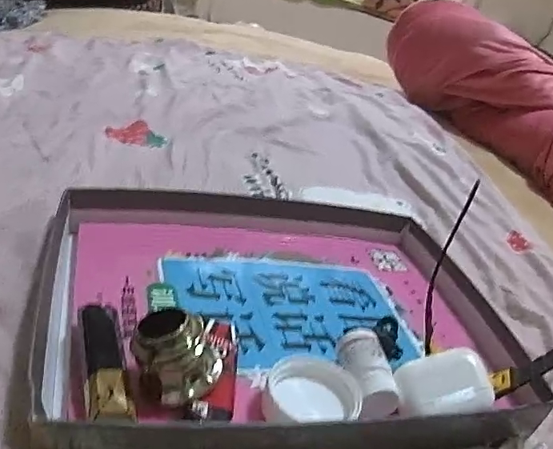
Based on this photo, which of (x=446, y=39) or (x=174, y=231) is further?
(x=446, y=39)

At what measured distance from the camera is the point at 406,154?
2.463ft

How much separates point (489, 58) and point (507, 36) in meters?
0.094

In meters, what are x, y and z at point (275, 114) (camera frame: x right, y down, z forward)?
(0.004, -0.161, 0.715)

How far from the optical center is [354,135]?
733 mm

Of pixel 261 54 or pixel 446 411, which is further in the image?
pixel 261 54

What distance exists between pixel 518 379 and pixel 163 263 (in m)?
0.248

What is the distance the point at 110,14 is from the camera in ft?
5.059

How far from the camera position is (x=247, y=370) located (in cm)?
26.3

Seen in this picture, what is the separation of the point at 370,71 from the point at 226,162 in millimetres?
1110

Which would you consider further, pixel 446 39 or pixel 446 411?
pixel 446 39

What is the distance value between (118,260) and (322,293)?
0.475 feet

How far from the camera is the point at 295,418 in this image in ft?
0.721

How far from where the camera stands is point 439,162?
2.456 ft

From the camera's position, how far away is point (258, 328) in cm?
29.8

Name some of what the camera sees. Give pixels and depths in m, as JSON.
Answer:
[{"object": "white earbud case", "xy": [446, 381], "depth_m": 0.254}, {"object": "pink book", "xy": [270, 285], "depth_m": 0.343}, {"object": "shallow grey box", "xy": [246, 445], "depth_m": 0.198}, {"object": "brass fitting", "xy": [172, 353], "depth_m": 0.214}, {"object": "small white bottle", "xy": [368, 358], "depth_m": 0.260}, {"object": "white lid", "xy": [312, 389], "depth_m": 0.250}]

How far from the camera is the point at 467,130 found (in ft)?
3.705

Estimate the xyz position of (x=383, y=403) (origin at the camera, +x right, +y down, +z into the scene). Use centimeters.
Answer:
(5.9, 9.0, 24.5)
